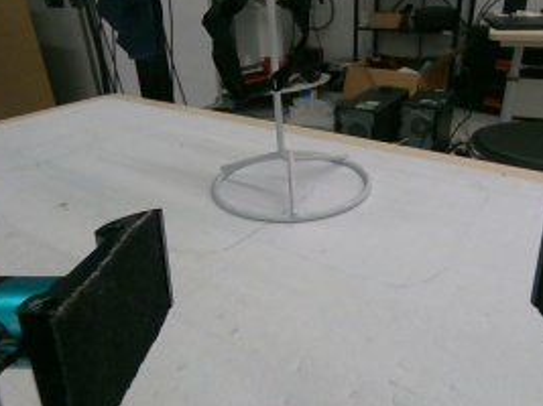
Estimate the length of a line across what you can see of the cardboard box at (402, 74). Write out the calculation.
Real size ≈ 63.2 cm
Endpoints: (345, 77), (449, 72)
Apparent size = √((449 − 345)² + (77 − 72)²) = 104 px
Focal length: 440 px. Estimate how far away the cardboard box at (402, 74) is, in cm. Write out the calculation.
Distance from the camera = focal length × real size / apparent size = 440 × 63.2 / 104 = 267.4 cm
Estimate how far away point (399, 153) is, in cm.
49.7
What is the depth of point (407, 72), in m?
2.524
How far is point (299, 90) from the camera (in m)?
3.069
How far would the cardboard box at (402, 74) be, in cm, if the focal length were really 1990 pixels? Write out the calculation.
Distance from the camera = focal length × real size / apparent size = 1990 × 63.2 / 104 = 1209.3 cm
